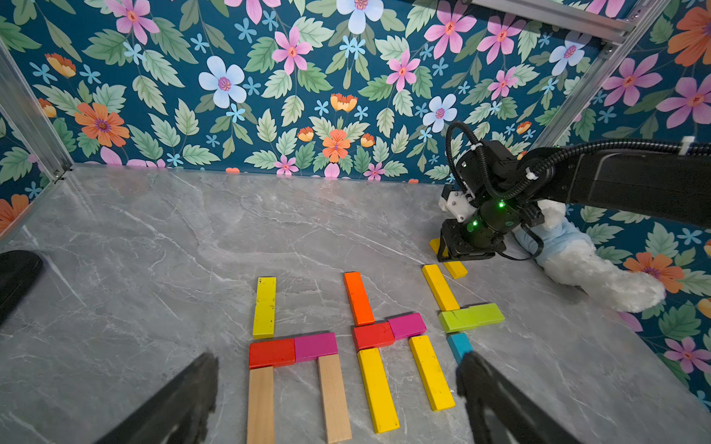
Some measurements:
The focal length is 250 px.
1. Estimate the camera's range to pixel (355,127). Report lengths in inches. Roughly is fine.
Roughly 24in.
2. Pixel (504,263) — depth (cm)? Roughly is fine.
About 56cm.
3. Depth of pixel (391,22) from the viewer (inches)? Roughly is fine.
It's roughly 18in from the lens.
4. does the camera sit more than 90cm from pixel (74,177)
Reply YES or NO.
NO.
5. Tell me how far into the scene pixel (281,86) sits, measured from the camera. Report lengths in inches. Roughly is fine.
Roughly 20in from the viewpoint.
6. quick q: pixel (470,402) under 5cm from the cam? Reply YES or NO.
NO.
